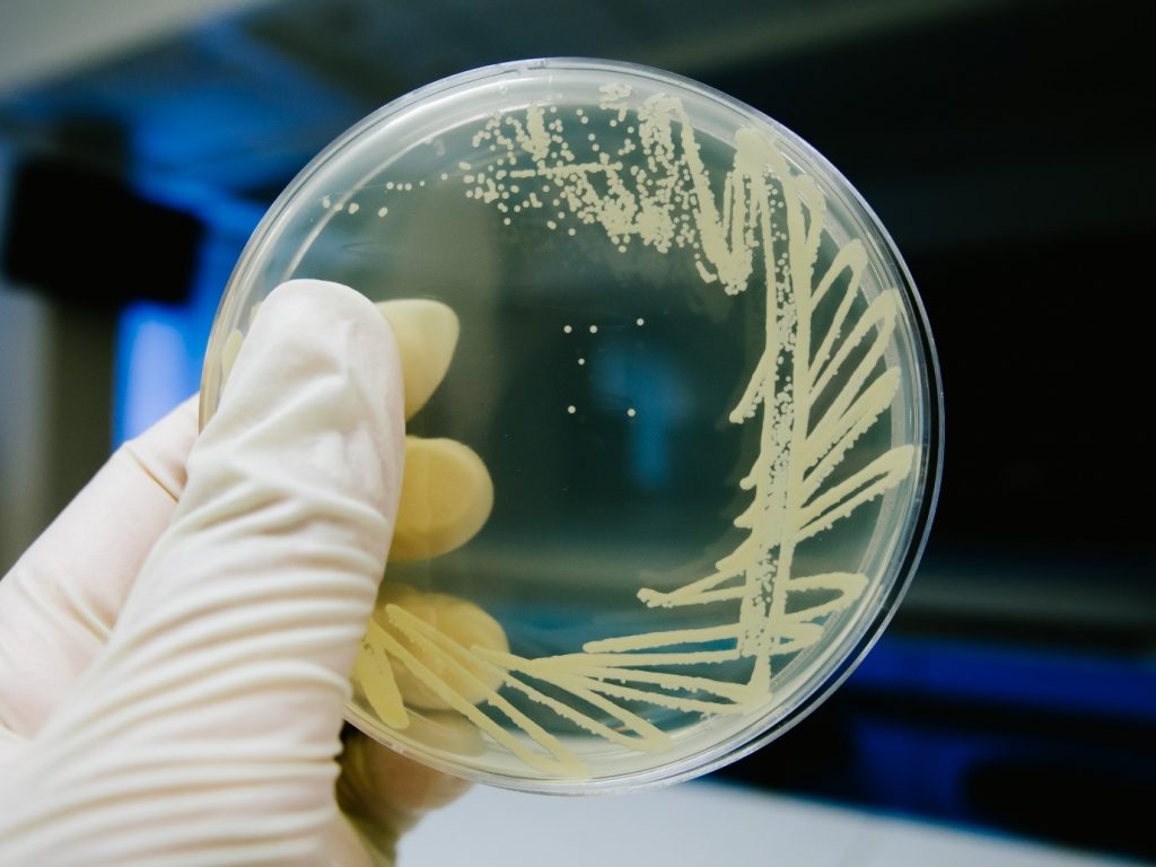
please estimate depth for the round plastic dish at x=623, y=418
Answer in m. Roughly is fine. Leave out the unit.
0.13
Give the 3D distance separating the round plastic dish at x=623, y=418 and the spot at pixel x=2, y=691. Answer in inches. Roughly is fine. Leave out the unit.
4
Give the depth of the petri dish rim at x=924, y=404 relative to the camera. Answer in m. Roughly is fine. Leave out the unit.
0.13
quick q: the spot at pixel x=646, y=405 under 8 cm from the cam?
no
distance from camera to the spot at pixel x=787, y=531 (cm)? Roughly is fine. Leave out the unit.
13
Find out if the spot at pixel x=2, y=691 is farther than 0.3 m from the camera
no
